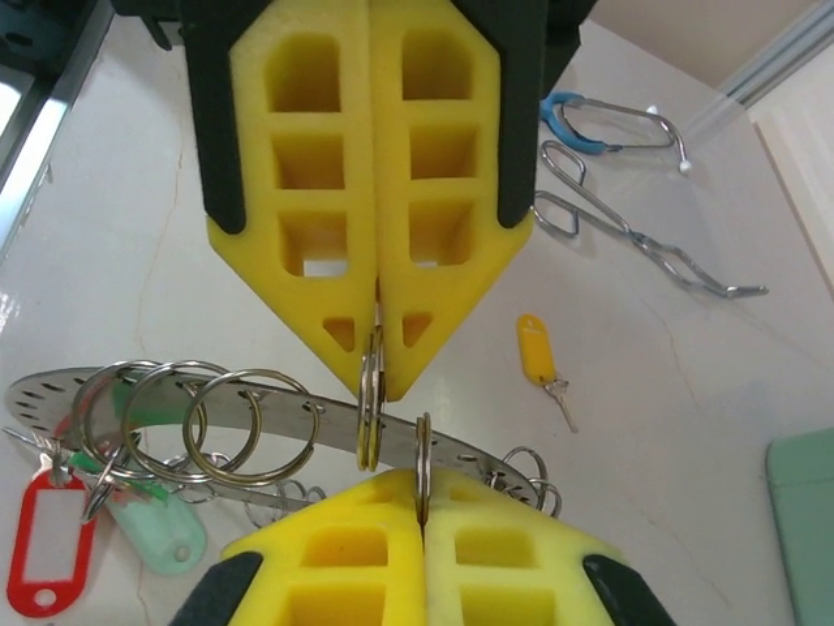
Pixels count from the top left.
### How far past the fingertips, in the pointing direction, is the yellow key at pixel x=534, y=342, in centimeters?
It's 20.7 cm.

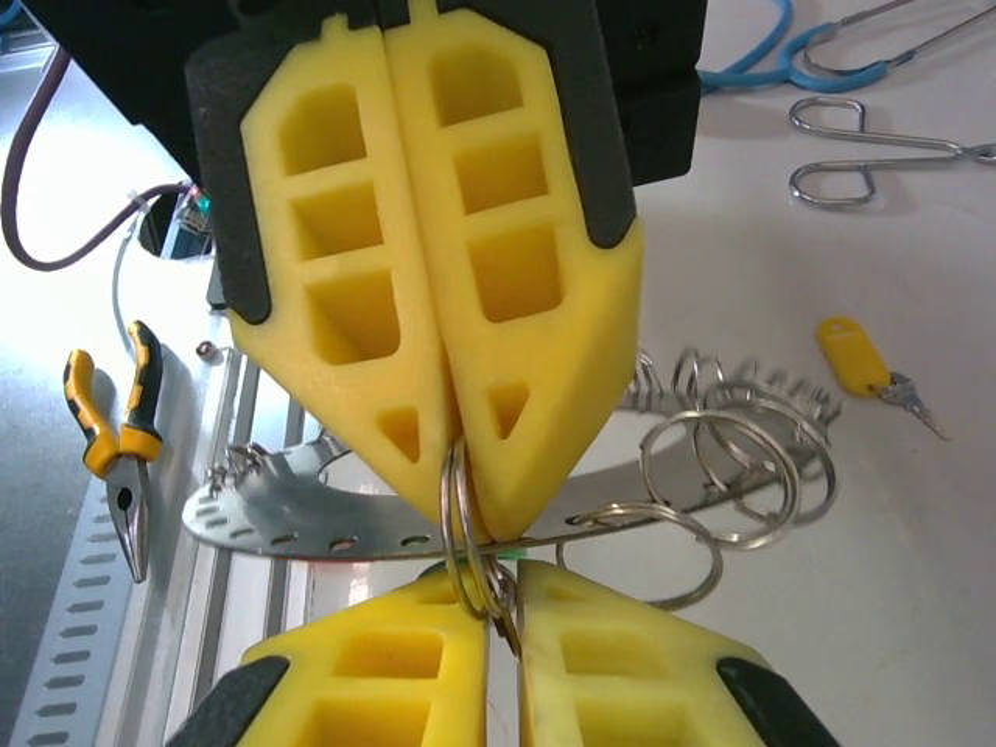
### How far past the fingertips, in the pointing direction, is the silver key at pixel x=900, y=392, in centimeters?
It's 18.5 cm.

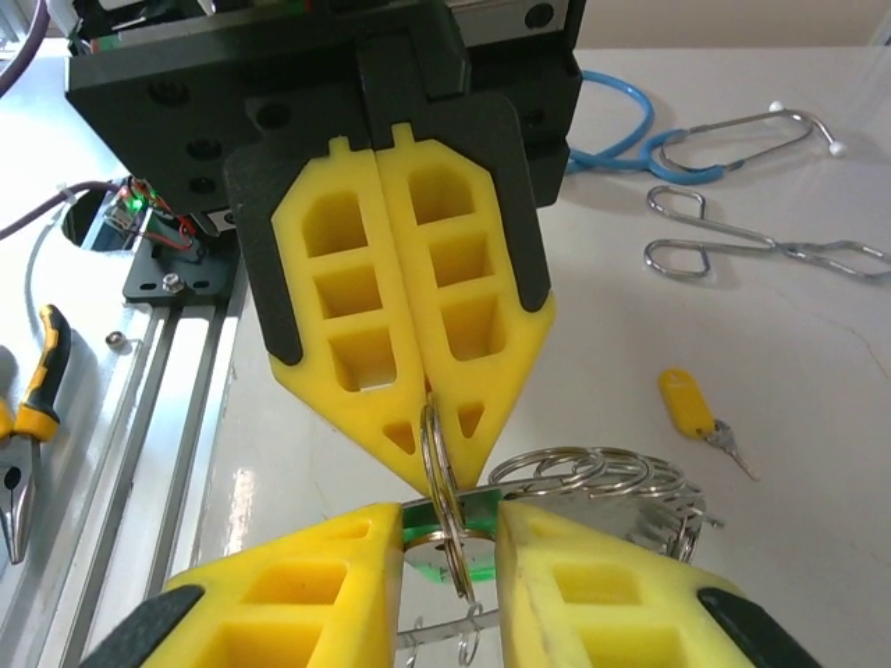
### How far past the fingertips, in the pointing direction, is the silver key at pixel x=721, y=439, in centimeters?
It's 18.2 cm.

